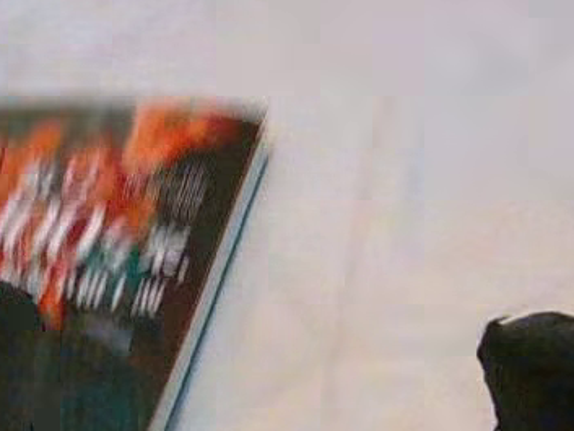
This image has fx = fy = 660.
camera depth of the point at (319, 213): 232 mm
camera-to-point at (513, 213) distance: 225 mm
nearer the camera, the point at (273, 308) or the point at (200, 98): the point at (273, 308)
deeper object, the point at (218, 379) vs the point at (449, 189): the point at (449, 189)
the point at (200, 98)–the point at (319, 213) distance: 82 mm
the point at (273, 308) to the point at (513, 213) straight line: 85 mm
